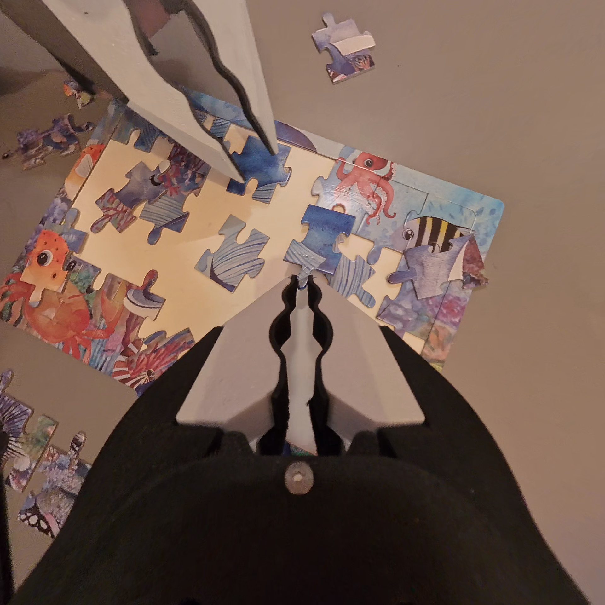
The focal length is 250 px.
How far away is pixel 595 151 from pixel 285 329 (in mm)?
242

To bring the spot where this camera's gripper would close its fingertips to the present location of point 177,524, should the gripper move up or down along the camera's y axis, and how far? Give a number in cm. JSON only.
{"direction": "down", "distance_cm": 5.3}

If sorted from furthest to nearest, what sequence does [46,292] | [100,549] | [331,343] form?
1. [46,292]
2. [331,343]
3. [100,549]

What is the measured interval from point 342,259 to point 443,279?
0.066 m

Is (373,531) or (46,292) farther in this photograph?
(46,292)

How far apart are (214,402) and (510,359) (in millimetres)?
177

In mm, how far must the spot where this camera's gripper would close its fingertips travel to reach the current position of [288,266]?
26

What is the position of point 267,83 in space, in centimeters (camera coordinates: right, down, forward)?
(-2.7, -16.8, 19.5)

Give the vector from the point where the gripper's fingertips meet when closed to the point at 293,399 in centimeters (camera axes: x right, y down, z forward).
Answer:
(-0.6, 7.7, 1.0)

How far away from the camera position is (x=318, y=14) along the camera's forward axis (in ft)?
0.659

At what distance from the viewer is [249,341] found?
8.7cm

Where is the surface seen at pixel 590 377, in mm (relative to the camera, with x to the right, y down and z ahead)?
(174, 45, 153)

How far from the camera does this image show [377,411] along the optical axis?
0.215 ft

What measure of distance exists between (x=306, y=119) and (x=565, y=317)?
0.219m

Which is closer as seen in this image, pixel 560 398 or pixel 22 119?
pixel 560 398

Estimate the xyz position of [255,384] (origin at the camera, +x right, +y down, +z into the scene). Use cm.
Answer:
(-1.3, 2.3, 7.2)

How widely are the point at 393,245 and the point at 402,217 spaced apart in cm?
2.1

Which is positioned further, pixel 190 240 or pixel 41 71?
pixel 41 71

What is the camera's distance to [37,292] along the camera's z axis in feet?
0.597

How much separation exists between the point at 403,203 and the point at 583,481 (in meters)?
0.196

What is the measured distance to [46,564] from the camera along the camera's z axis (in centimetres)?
4.2

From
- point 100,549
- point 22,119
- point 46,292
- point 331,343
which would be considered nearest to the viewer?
point 100,549

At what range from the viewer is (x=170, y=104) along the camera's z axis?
125 mm

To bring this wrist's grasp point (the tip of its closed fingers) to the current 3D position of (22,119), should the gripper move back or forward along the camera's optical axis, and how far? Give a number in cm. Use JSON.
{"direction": "forward", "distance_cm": 5.2}

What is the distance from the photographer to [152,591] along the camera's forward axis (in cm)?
3.7

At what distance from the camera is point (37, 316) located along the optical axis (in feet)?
0.594

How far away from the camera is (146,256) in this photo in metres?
0.183
